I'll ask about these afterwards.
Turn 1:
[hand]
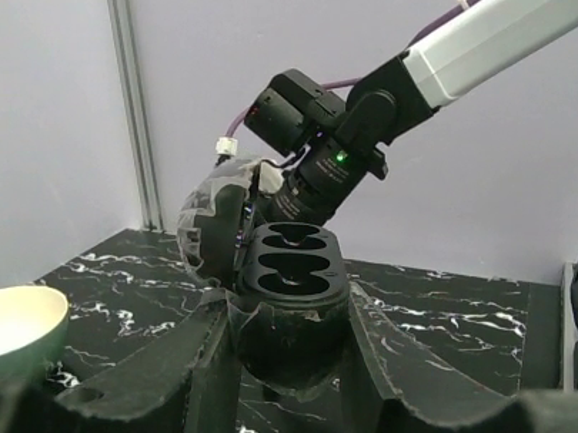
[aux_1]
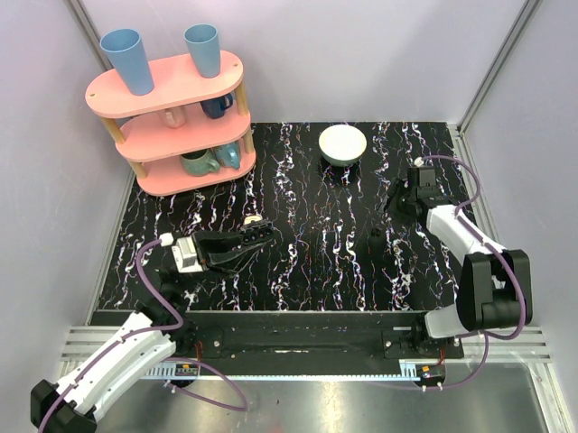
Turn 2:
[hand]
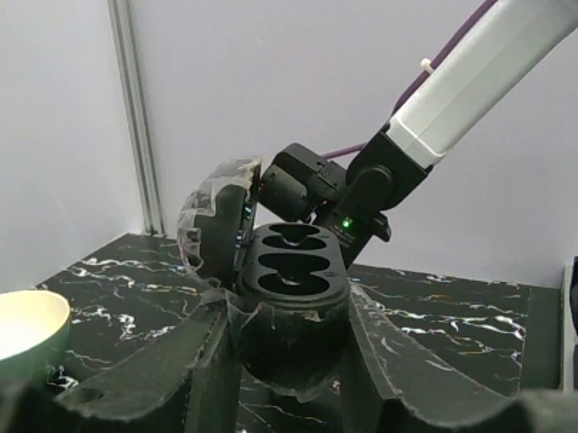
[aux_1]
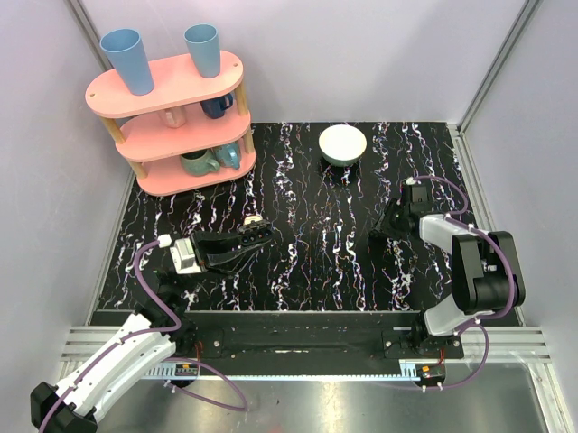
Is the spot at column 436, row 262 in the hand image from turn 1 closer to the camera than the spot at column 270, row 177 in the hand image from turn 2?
nope
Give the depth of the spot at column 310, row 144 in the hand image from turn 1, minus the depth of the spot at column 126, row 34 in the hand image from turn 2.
-46.0 cm
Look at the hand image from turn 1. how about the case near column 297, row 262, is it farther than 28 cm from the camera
nope
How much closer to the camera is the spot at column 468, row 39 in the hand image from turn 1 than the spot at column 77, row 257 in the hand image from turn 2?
52.9 cm
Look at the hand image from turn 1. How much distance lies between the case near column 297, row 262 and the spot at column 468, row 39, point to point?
34.4 cm
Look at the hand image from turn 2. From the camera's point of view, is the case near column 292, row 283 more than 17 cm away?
nope
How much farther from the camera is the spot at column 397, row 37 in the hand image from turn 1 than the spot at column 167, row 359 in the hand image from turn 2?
69.6 cm
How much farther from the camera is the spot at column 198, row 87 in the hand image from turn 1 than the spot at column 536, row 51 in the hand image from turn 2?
53.2 cm
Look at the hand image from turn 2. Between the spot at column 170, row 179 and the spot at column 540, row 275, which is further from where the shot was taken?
the spot at column 170, row 179
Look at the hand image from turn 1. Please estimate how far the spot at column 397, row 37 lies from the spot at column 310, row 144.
37.1 cm
